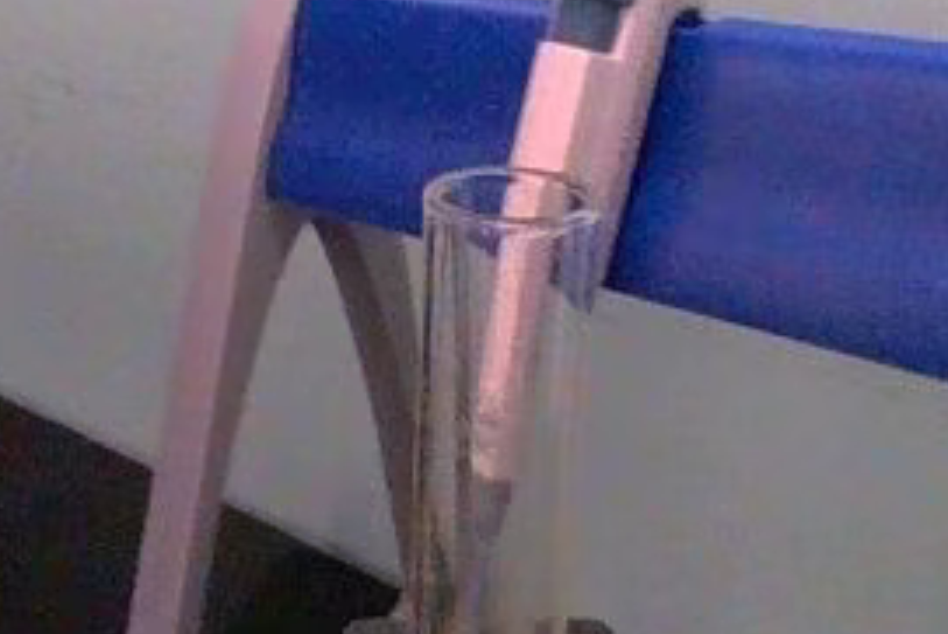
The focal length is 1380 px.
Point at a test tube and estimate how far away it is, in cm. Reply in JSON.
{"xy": [512, 274], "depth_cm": 12.2}
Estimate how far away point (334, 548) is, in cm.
61.7
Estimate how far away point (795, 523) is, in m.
0.457
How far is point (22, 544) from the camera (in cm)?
61.8
